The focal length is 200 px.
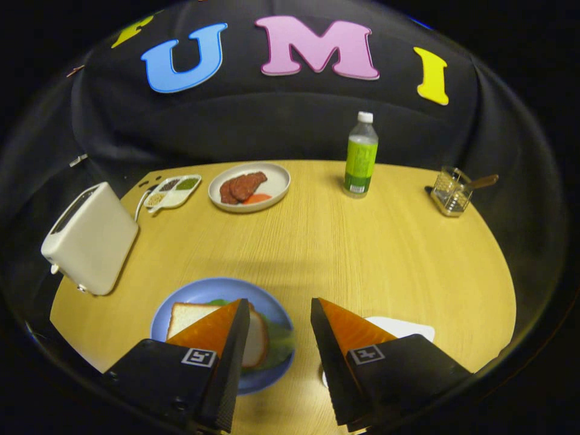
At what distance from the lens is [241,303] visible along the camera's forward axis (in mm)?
136

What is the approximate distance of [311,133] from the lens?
23.16 inches

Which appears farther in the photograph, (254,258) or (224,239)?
(224,239)

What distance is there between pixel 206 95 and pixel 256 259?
24.00 inches

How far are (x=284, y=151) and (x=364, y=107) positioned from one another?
1.060ft

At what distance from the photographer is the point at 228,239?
35.8 cm

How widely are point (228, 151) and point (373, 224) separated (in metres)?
0.56

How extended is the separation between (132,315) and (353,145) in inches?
21.50

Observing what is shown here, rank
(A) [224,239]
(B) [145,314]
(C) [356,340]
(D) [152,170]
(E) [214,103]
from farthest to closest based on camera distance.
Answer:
1. (D) [152,170]
2. (E) [214,103]
3. (A) [224,239]
4. (B) [145,314]
5. (C) [356,340]

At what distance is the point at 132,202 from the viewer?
0.53 meters

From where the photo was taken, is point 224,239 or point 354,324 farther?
point 224,239

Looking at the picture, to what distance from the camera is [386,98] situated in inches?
18.25

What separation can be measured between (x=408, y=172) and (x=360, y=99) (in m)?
0.30

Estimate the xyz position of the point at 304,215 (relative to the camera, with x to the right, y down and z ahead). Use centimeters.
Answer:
(2.9, -0.4, 39.0)

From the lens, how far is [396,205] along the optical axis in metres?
0.40

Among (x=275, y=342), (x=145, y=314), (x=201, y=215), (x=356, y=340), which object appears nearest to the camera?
(x=356, y=340)

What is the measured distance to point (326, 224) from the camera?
0.37m

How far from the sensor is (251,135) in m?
0.61

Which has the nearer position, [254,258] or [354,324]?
[354,324]

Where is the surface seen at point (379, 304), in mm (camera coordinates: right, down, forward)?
(128, 138, 232)

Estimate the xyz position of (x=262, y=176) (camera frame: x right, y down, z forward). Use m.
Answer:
(-0.071, -0.124, 0.502)

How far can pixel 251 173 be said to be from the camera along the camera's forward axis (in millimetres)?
505

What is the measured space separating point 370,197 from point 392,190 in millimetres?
82
